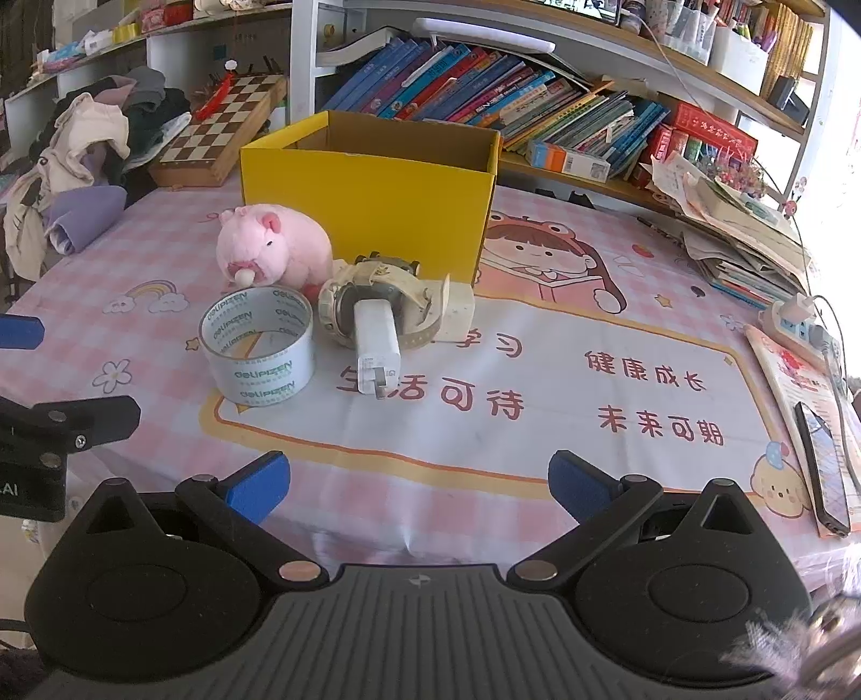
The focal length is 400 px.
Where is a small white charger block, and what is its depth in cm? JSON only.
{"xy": [378, 351], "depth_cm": 25.0}
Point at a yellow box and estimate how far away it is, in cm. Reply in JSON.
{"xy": [408, 190], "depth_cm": 32.0}
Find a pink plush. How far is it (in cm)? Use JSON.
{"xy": [273, 242], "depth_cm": 26.2}
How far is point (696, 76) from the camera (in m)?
0.44
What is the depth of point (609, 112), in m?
0.56
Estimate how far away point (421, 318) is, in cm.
28.5
